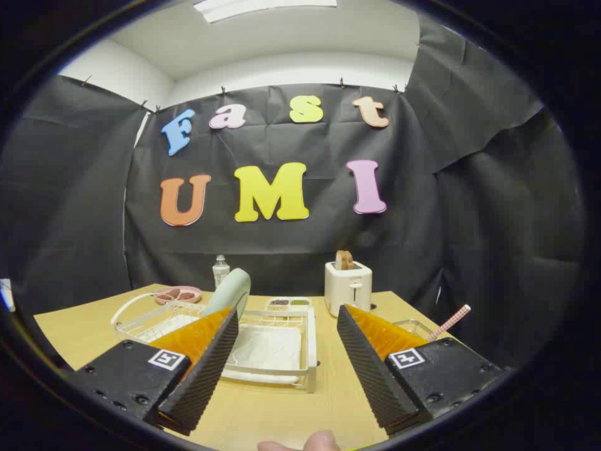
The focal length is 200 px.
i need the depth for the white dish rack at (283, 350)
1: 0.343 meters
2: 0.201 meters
1
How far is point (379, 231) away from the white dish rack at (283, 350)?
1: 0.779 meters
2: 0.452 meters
1
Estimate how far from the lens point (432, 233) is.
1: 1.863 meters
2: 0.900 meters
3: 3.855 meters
2
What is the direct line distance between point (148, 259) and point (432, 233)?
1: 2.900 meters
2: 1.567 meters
2
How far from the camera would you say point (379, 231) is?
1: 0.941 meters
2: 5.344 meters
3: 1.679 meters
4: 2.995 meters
1
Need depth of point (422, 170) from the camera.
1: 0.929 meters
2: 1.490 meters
1
